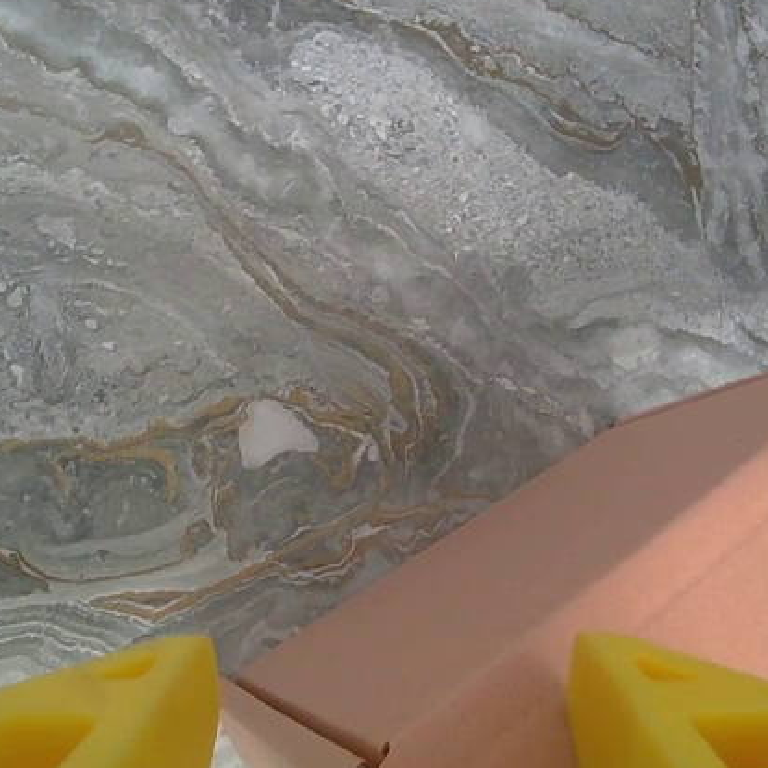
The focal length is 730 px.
1. Alignment to the box @ <668, 532>, two components please: lateral and vertical. I need it in meters. Answer in JSON. Count right and down as positive.
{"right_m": 0.044, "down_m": -0.004}
2. Tool tip moves 0.036 m along its heading. Still short of the box @ <668, 532> afterwards? Answer in JSON.
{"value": false}
